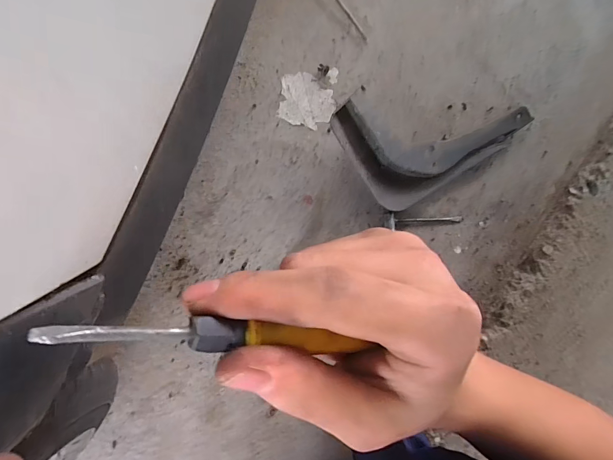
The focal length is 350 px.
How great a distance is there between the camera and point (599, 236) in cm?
65.8

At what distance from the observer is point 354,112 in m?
0.555

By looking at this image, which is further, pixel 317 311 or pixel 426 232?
pixel 426 232

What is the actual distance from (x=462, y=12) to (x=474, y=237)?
416 mm

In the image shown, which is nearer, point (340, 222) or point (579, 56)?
point (340, 222)

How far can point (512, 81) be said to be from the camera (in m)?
0.672

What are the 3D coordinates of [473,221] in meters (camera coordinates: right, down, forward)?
(0.289, -0.014, 0.639)

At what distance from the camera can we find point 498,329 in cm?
61.6

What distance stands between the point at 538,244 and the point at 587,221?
0.096 metres

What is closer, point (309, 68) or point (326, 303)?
point (326, 303)

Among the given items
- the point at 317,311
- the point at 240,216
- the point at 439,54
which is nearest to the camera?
the point at 317,311

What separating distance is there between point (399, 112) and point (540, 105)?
0.264 meters

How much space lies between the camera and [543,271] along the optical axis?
63.4 cm

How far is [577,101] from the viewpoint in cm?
64.0

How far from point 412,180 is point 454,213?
0.342 ft

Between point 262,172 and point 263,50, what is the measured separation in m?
0.226

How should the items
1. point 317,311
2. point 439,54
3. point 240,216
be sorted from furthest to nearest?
1. point 439,54
2. point 240,216
3. point 317,311

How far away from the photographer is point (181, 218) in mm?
573

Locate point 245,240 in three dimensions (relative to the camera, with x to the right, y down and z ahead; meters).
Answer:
(-0.108, 0.018, 0.593)

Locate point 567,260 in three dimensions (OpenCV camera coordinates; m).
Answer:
(0.444, 0.053, 0.642)

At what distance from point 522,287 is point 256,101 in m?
0.558

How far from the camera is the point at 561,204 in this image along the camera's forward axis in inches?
25.56

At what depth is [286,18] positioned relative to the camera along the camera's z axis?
2.104ft
